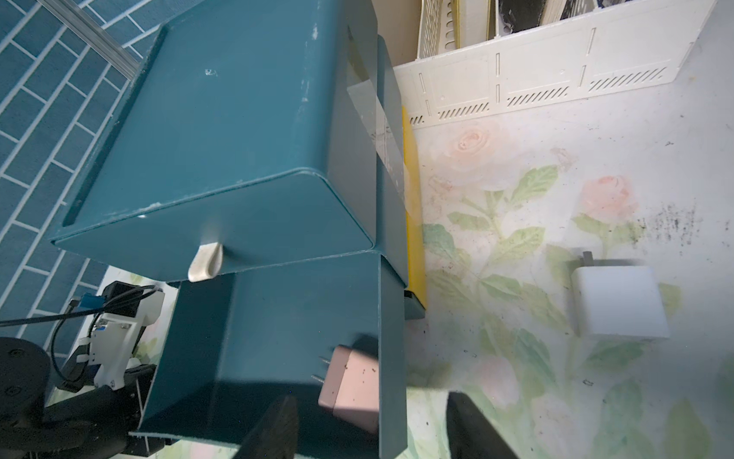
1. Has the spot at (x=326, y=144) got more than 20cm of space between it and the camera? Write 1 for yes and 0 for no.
0
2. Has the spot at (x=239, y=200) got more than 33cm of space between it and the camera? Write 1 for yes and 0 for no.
0
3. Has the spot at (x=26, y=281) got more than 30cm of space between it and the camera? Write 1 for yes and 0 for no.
1
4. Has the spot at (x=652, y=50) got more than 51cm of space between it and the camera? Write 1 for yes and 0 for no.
0
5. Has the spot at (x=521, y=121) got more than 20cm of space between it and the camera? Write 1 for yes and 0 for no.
1
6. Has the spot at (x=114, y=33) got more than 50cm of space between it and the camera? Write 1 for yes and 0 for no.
1
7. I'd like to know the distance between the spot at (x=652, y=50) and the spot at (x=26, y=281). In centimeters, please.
94cm
